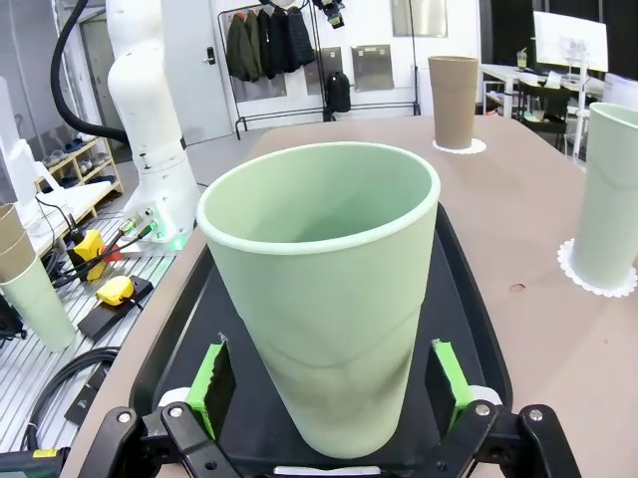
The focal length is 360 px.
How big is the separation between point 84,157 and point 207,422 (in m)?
3.517

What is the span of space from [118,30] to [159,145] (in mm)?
241

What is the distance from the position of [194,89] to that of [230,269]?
13.432 ft

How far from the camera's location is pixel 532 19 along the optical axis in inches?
121.78

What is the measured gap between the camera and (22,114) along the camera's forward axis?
90.13 inches

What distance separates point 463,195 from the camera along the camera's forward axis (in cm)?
43.7

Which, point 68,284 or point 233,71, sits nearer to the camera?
point 68,284

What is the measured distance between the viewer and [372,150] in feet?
0.489

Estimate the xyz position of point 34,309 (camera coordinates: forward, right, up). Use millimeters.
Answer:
(430, -443, -93)

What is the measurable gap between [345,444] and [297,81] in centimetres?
377.9

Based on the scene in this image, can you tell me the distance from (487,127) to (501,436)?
2.360 feet

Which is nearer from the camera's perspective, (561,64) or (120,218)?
(120,218)

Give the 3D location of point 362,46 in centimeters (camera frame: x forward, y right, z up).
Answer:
(338.2, 43.9, 213.6)

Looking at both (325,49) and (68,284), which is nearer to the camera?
(68,284)

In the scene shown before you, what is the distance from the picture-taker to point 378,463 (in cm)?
18.1

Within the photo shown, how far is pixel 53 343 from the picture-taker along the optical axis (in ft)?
1.536

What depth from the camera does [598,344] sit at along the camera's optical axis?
21.8 cm

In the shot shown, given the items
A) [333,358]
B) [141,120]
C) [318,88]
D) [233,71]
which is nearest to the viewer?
[333,358]

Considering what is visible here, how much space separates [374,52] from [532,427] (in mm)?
3996

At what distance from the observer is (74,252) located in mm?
601

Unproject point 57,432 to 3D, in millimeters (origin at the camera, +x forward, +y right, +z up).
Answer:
(348, -354, -247)

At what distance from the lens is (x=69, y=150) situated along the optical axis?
98.88 inches

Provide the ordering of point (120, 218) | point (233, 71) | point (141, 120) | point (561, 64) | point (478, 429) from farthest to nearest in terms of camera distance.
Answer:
point (233, 71)
point (561, 64)
point (120, 218)
point (141, 120)
point (478, 429)
